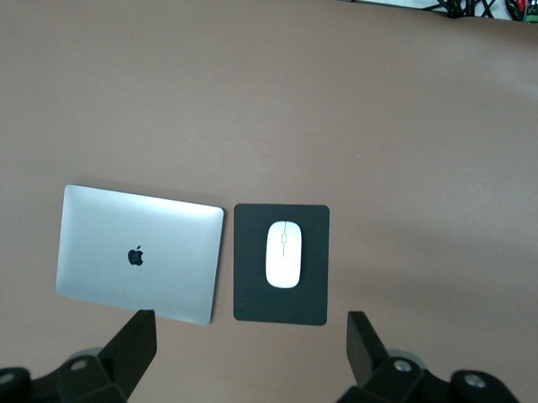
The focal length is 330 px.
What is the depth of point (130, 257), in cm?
58.6
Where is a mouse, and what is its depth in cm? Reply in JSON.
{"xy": [284, 237], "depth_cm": 54.7}
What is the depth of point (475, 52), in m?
0.516
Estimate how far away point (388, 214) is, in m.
0.542
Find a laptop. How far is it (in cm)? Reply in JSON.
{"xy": [135, 252], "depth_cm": 58.5}
